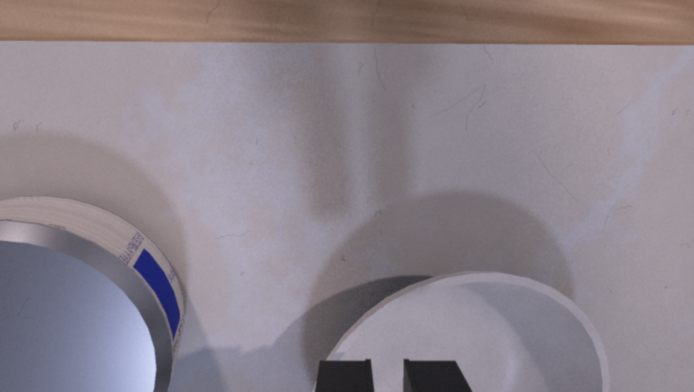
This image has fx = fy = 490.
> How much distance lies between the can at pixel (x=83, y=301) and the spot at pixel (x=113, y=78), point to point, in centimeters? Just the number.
6.9
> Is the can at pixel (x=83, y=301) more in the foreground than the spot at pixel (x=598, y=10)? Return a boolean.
true
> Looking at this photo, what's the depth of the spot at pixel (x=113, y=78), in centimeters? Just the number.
15.3
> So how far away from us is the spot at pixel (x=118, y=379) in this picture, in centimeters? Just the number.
14.1
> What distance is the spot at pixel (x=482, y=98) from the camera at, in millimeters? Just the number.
177
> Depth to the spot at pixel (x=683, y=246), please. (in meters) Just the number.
0.211
